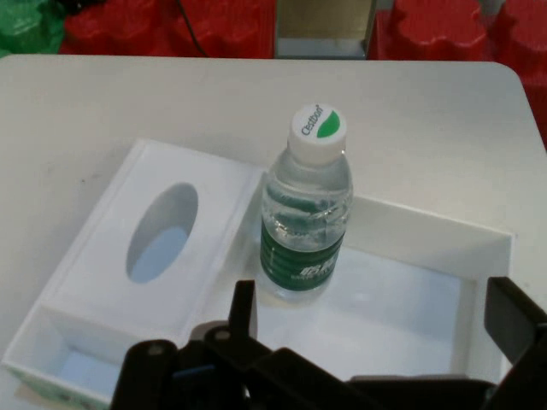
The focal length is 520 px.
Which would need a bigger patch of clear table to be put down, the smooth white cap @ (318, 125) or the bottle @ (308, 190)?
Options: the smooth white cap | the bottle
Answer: the bottle
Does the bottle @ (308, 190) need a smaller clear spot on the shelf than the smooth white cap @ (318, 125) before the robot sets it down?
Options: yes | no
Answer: no
